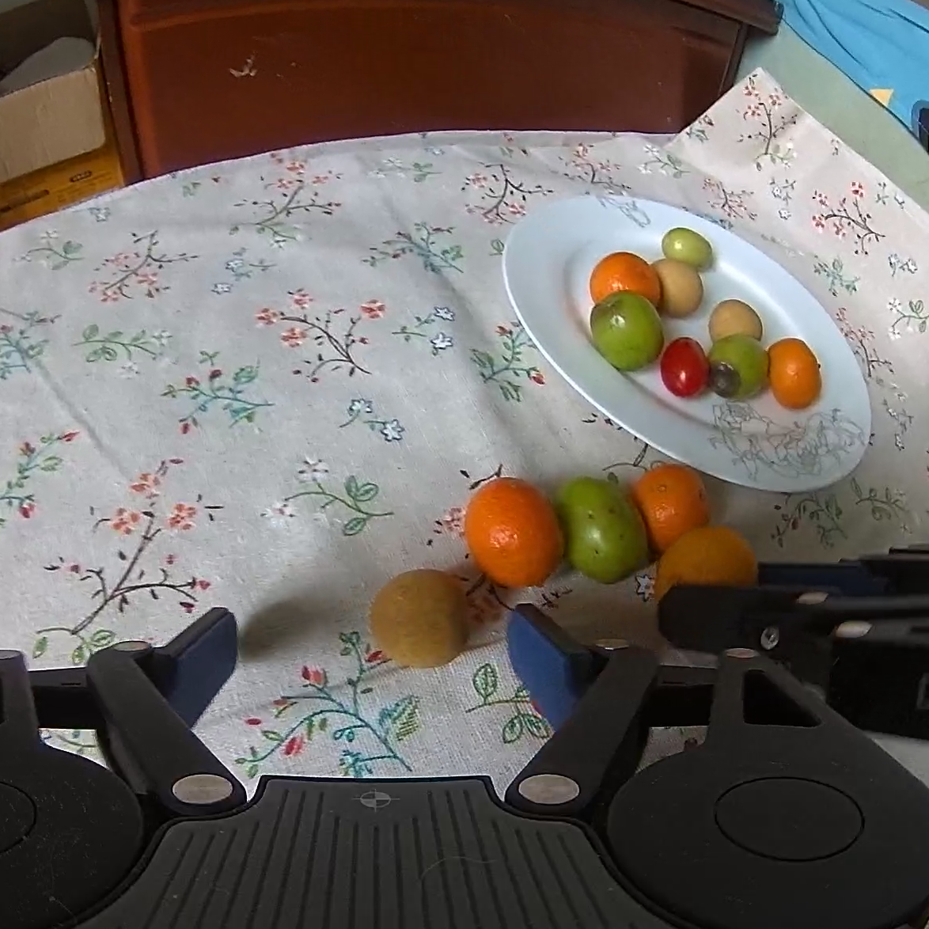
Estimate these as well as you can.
gripper opening for the tan kiwi-like fruit seen at (417, 619) ... 2.6 cm.
distance between the cardboard box seen at (35, 151) and the tan kiwi-like fruit seen at (417, 619) ... 43.0 cm.
the tan kiwi-like fruit seen at (417, 619) distance from lens ... 15.0 cm.
